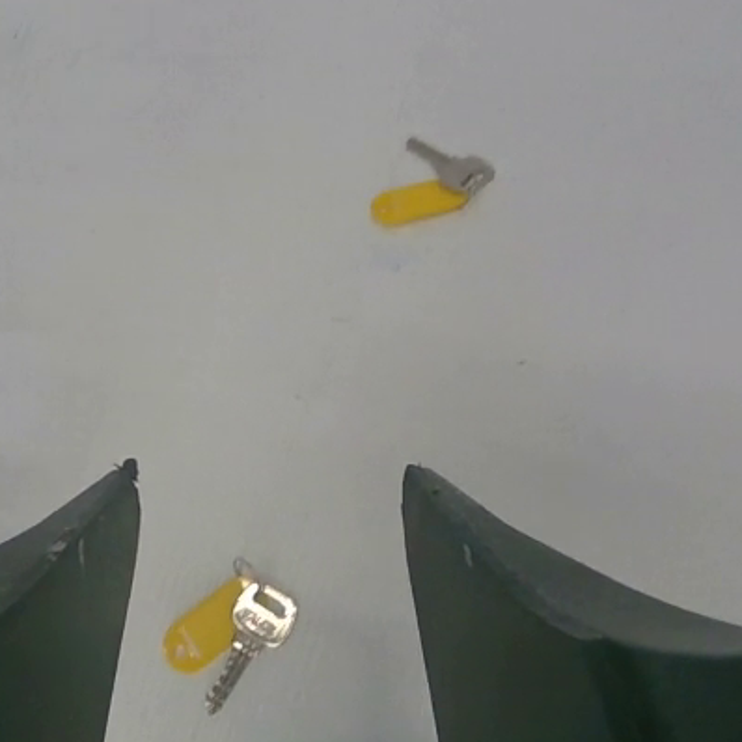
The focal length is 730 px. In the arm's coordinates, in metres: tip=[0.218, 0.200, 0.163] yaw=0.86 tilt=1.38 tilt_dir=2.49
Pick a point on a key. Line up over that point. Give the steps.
Key: pixel (263, 614)
Spot straight below the gripper: (397, 626)
Offset right in the image ≈ -0.054 m
Offset up in the image ≈ 0.008 m
Image right, in the arm's axes = (cos(yaw), sin(yaw)) = (cos(0.86), sin(0.86)) = (0.652, 0.758)
Image up, in the arm's axes = (-sin(yaw), cos(yaw)) = (-0.758, 0.652)
Move = offset right × image right + offset up × image up = -0.054 × (0.652, 0.758) + 0.008 × (-0.758, 0.652) = (-0.041, -0.036) m
Target = tip + move = (0.218, 0.200) + (-0.041, -0.036) = (0.177, 0.164) m
Distance to move = √((-0.041)² + (-0.036)²) = 0.055 m
Lined up to begin with (within 0.02 m)? 0.055 ≥ 0.02, so no
